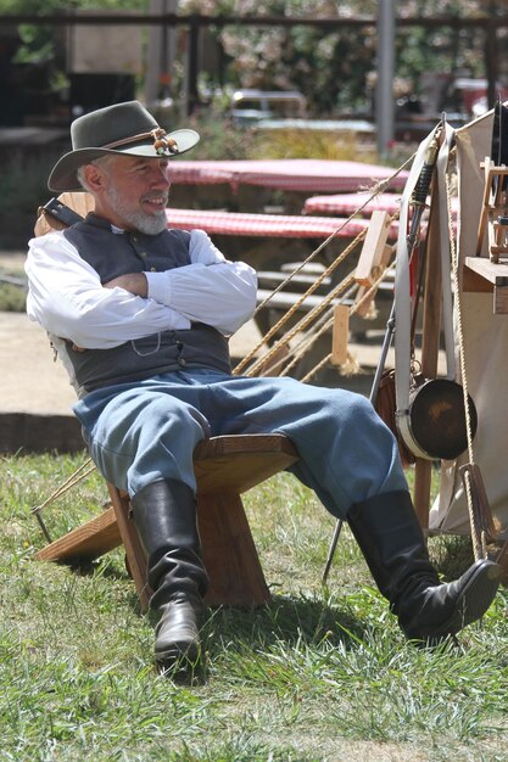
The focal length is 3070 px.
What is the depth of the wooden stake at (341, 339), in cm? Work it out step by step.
Edge pixels: (341, 304), (339, 366)
Physical size: about 19.5 cm
Size in the image = sqrt((341 - 339)^2 + (366 - 304)^2) = 62 px
Distance = focal length * physical size / size in the image = 3070 * 19.5 / 62 = 965.6 cm
